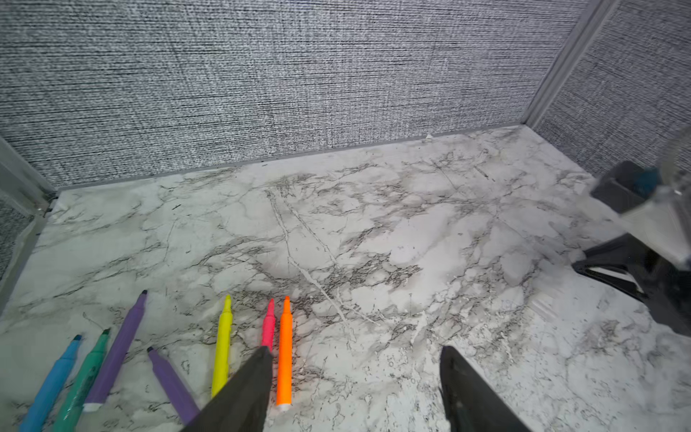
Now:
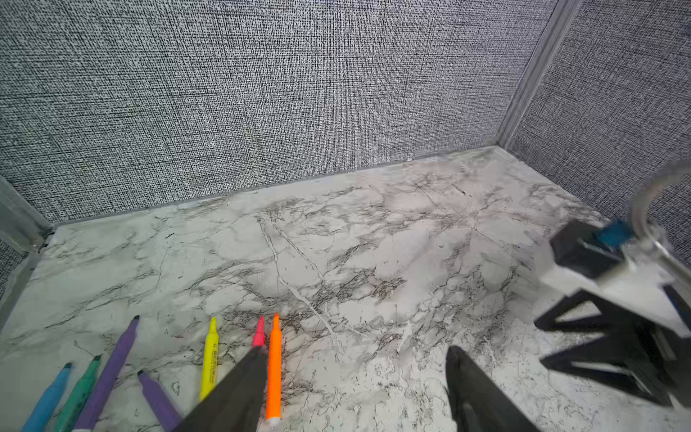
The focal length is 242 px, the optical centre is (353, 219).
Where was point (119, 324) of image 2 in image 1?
[127, 298]
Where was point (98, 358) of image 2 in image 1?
[108, 331]
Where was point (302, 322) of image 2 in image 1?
[314, 306]
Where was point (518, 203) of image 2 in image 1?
[544, 190]
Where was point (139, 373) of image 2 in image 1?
[149, 349]
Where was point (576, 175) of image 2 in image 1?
[610, 163]
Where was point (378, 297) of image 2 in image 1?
[392, 285]
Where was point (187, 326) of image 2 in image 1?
[196, 303]
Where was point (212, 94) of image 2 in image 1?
[219, 52]
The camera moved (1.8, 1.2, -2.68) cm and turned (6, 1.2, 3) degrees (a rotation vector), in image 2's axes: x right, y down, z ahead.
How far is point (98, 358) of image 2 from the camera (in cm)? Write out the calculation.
In image 1: (108, 331)
Lens distortion: small, but non-square pixels can throw off triangulation
Depth by eye: about 29.4 cm
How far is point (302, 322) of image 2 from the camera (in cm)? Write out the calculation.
In image 1: (314, 306)
Lens distortion: small, but non-square pixels can throw off triangulation
Depth by eye: about 35.0 cm
